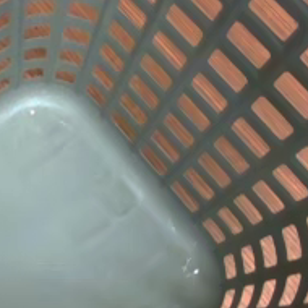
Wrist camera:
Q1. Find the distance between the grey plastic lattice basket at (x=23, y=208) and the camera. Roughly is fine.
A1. ~0.38 m

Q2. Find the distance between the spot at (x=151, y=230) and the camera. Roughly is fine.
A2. ~0.40 m

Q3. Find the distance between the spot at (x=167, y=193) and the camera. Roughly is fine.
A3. ~0.41 m

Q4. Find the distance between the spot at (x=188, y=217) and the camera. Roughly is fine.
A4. ~0.40 m

